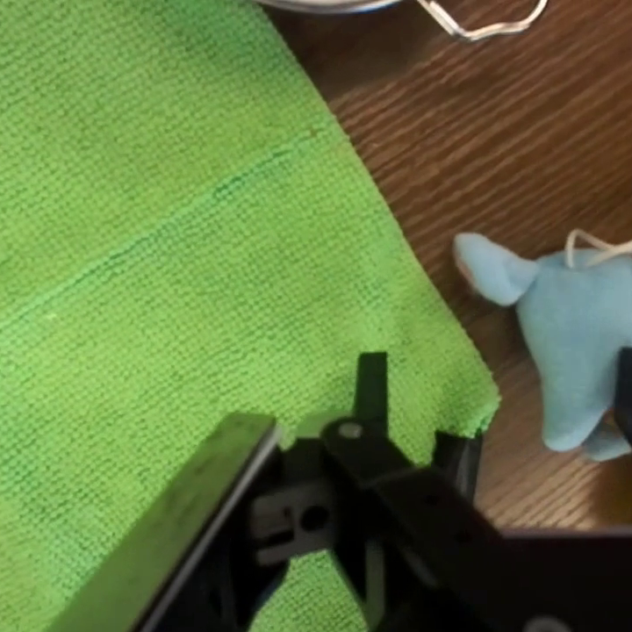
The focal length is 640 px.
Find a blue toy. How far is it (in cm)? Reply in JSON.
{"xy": [585, 329], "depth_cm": 16.6}
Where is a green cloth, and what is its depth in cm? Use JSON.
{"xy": [149, 308], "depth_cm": 16.9}
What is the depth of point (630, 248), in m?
0.185
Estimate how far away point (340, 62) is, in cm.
16.5
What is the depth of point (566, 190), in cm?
18.3
